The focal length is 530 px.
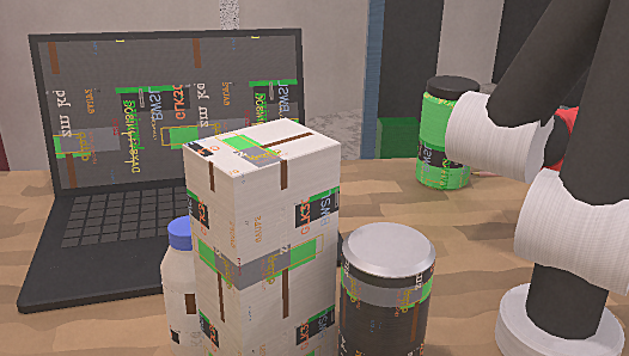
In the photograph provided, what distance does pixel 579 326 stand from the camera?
40.6 cm

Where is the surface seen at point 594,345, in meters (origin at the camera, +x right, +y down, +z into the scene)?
(0.217, 0.130, 0.407)

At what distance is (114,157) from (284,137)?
0.373 m

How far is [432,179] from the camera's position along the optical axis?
70.4 cm

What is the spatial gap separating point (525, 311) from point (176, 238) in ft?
0.950

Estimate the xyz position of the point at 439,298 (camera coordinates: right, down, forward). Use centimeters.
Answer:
(12.0, 11.5, 51.2)

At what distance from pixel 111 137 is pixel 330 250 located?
382 millimetres

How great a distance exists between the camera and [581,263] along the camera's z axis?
374 mm

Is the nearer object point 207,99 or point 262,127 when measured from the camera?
point 262,127

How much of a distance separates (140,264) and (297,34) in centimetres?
33.8

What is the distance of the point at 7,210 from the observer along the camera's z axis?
65.3 cm

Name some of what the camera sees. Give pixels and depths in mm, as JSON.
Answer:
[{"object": "can", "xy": [384, 310], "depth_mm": 360}, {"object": "box", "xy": [264, 252], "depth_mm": 351}, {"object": "laptop", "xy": [135, 141], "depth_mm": 665}]

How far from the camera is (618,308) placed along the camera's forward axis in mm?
498

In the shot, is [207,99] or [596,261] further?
[207,99]

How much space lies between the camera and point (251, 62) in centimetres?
67.3

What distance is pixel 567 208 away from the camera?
1.234 feet

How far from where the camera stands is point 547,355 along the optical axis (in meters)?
0.403
